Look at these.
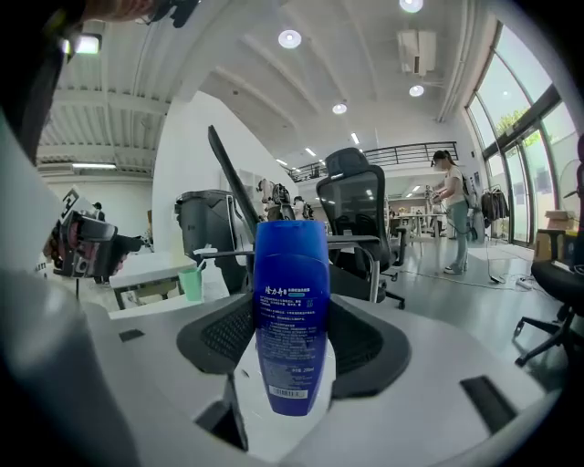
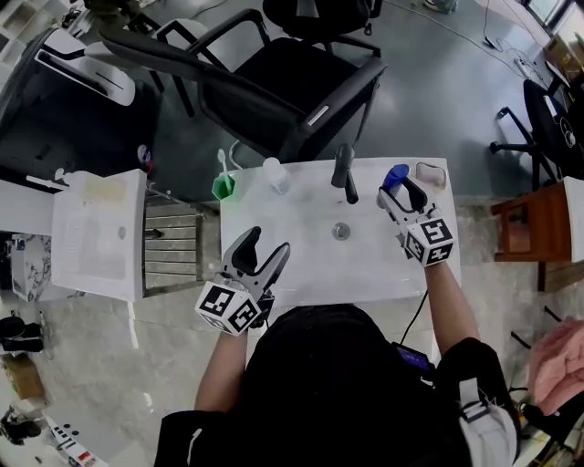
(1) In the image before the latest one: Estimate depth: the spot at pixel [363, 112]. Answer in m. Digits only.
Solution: 4.0
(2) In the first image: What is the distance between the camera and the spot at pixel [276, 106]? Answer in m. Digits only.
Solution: 4.6
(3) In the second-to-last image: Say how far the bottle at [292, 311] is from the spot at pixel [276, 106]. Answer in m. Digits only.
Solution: 7.0
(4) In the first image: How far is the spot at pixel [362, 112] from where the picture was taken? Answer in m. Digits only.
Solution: 4.1
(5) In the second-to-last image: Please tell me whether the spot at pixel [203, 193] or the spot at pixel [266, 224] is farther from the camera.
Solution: spot at pixel [203, 193]
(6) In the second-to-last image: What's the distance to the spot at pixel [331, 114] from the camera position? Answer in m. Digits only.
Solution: 4.6
